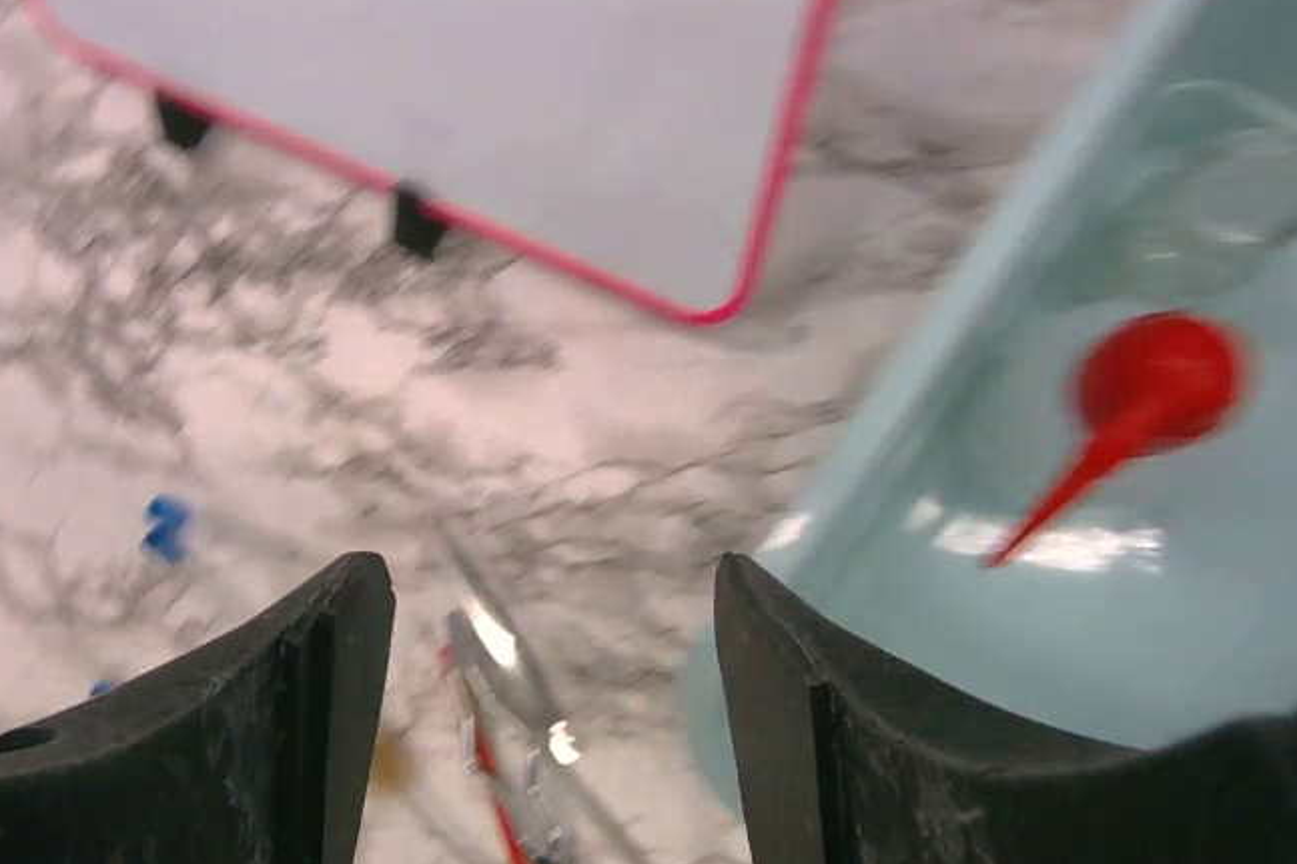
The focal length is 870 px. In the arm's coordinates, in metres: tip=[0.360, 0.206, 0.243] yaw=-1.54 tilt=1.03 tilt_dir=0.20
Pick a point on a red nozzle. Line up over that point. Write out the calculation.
Red nozzle: pixel (1161, 369)
Where the gripper would land: (717, 572)
Gap right in the picture ≈ 0.120 m
Gap up in the picture ≈ 0.044 m
Picture right, in the arm's axes = (cos(yaw), sin(yaw)) = (cos(-1.54), sin(-1.54)) = (0.031, -1.000)
Picture up, in the arm's axes = (-sin(yaw), cos(yaw)) = (1.000, 0.031)
Move = gap right × picture right + gap up × picture up = 0.120 × (0.031, -1.000) + 0.044 × (1.000, 0.031) = (0.048, -0.119) m
Target = tip + move = (0.360, 0.206) + (0.048, -0.119) = (0.408, 0.087) m
Distance to move = √(0.048² + (-0.119)²) = 0.128 m
Lined up before the move (within 0.02 m)? 0.128 ≥ 0.02, so no
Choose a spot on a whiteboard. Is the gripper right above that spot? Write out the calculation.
Whiteboard: pixel (578, 103)
Where the gripper would land: (717, 572)
Gap right in the picture ≈ -0.035 m
Gap up in the picture ≈ 0.168 m
Picture right, in the arm's axes = (cos(yaw), sin(yaw)) = (cos(-1.54), sin(-1.54)) = (0.031, -1.000)
Picture up, in the arm's axes = (-sin(yaw), cos(yaw)) = (1.000, 0.031)
Move = gap right × picture right + gap up × picture up = -0.035 × (0.031, -1.000) + 0.168 × (1.000, 0.031) = (0.167, 0.040) m
Target = tip + move = (0.360, 0.206) + (0.167, 0.040) = (0.527, 0.246) m
Distance to move = √(0.167² + 0.040²) = 0.172 m
Lined up (within 0.02 m)? 0.172 ≥ 0.02, so no
